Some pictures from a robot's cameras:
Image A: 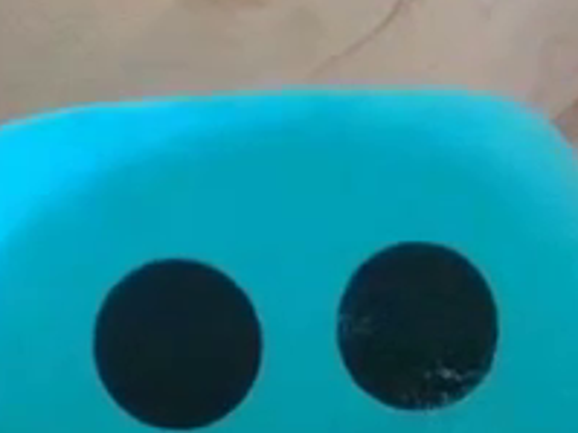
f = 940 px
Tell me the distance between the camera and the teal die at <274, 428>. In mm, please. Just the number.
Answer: 96
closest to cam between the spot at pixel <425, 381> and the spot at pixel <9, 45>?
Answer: spot at pixel <425, 381>
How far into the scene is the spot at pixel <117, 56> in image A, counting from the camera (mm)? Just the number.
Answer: 175
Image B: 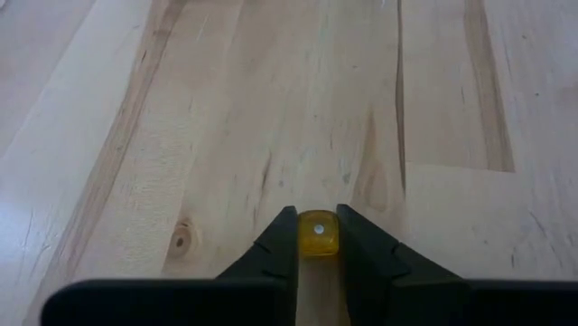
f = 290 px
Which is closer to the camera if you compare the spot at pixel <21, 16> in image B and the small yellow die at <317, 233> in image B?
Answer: small yellow die at <317, 233> in image B
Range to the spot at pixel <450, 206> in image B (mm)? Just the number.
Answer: 112
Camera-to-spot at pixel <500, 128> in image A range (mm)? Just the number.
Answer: 103
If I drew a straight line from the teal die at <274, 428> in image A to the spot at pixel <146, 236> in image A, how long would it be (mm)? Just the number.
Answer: 24
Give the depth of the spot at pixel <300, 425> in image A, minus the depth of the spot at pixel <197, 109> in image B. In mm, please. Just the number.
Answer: -39
